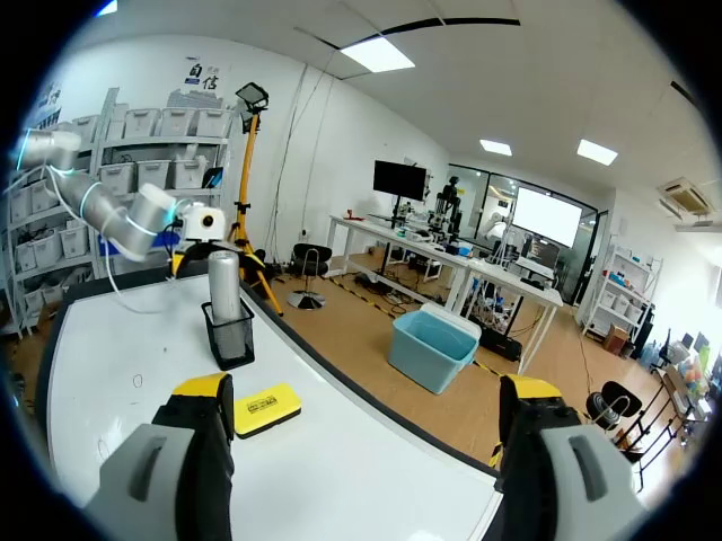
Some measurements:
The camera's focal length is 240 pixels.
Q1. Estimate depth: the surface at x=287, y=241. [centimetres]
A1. 285.3cm

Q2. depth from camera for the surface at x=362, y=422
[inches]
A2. 12.2in

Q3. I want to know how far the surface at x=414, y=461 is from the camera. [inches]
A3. 9.9in

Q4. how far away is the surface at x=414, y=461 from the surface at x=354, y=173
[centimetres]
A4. 354.2cm

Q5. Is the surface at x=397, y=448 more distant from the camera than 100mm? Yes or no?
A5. yes

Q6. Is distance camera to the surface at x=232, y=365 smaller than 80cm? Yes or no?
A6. yes

